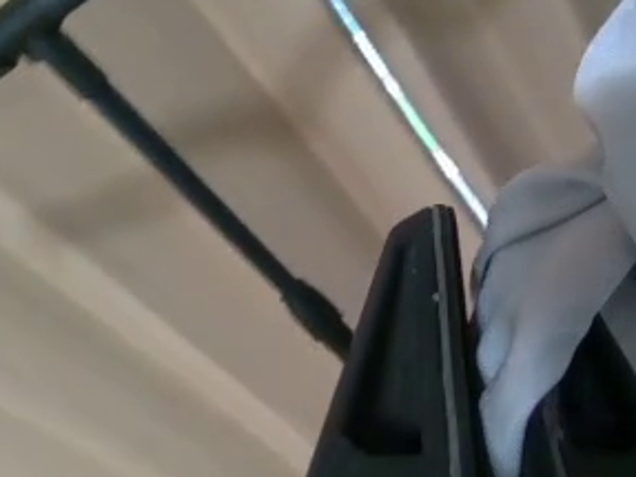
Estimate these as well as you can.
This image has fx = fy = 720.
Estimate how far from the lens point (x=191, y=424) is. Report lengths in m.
Its depth is about 1.016 meters.

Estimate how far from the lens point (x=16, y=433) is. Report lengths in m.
Its depth is about 0.995 meters.

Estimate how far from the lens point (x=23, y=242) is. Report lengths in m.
Its depth is about 0.800 meters.

